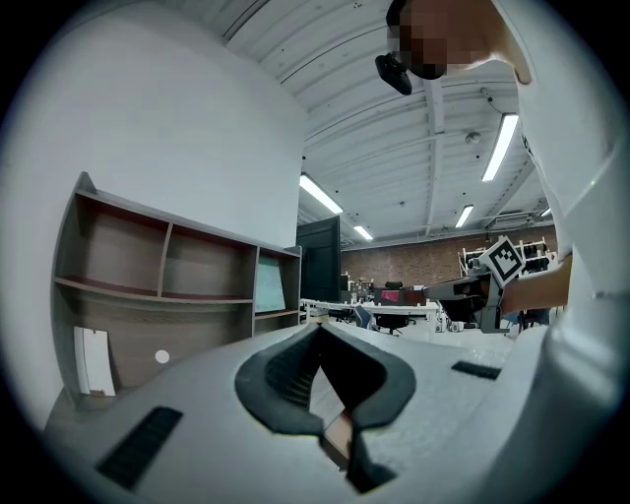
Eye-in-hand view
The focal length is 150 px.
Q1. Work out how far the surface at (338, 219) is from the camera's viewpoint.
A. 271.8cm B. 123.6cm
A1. B

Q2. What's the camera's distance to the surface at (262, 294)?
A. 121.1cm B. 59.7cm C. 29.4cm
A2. B

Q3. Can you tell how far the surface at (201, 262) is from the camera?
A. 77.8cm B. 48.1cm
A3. B

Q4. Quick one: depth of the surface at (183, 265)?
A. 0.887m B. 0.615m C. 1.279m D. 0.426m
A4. D

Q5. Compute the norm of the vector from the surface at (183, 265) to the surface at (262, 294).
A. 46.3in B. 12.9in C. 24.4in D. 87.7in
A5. B

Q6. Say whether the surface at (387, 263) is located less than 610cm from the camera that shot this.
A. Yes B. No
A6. A

